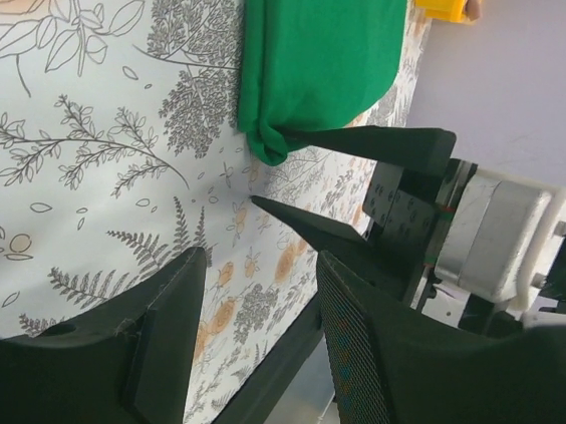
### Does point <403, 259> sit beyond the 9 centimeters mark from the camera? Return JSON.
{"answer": true}

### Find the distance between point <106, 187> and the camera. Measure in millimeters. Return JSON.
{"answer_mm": 160}

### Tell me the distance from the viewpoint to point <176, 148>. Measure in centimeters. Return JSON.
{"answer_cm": 19.3}

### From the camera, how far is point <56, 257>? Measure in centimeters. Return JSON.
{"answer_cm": 14.8}

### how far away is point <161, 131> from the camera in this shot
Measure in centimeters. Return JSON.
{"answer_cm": 17.9}

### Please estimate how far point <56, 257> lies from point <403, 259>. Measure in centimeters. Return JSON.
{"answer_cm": 16.3}

